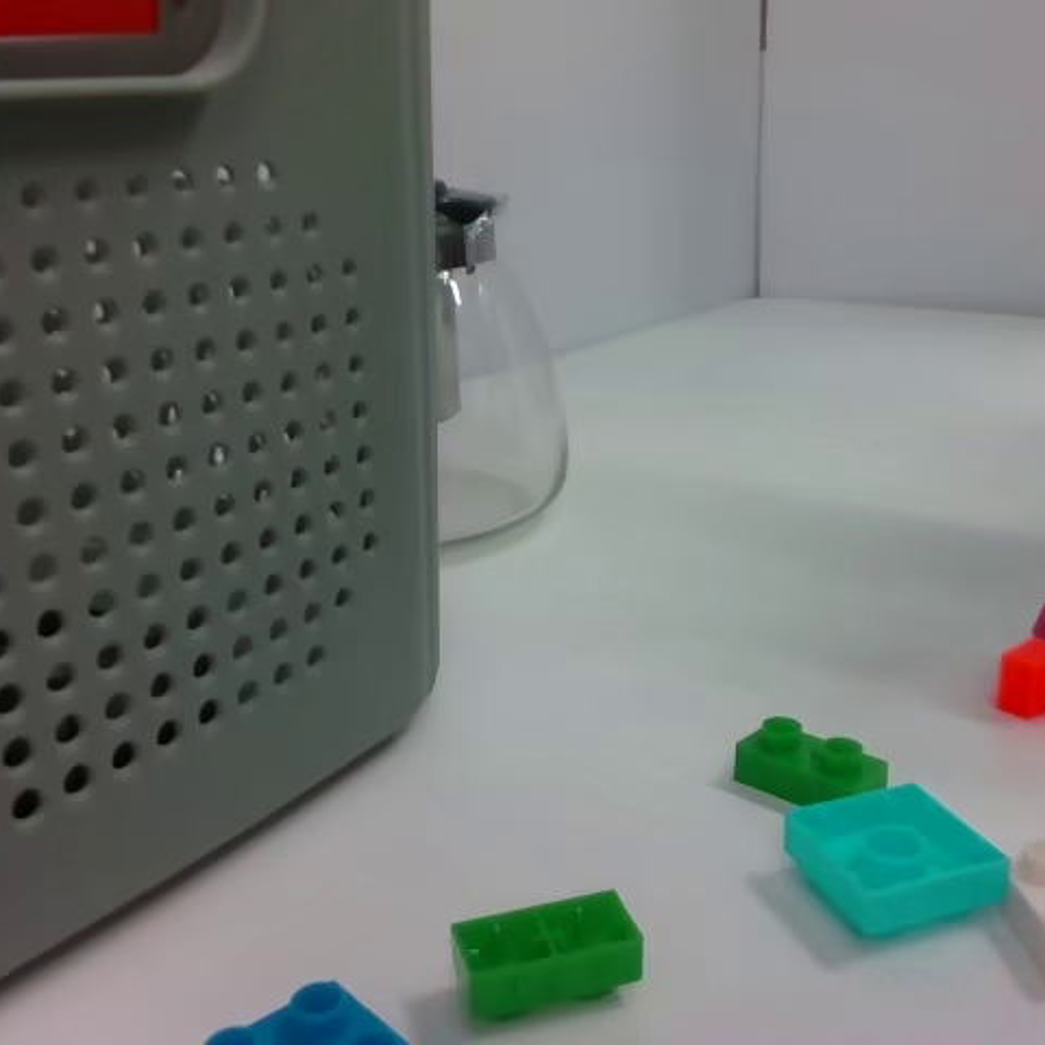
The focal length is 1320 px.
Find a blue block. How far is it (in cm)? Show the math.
Pixel: (893, 861)
Opposite edges: (811, 879), (985, 840)
Apparent span = sqrt((985 - 811)^2 + (879 - 840)^2) = 178 px
True span: about 3.5 cm
Depth = focal length * true span / apparent span = 1320 * 3.5 / 178 = 26.0 cm
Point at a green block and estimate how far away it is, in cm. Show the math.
Pixel: (530, 959)
Opposite edges: (459, 975), (640, 936)
Apparent span = sqrt((640 - 459)^2 + (975 - 936)^2) = 185 px
True span: about 3.2 cm
Depth = focal length * true span / apparent span = 1320 * 3.2 / 185 = 22.8 cm
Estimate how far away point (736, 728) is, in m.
0.337
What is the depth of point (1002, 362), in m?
0.711
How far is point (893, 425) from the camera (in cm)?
60.1
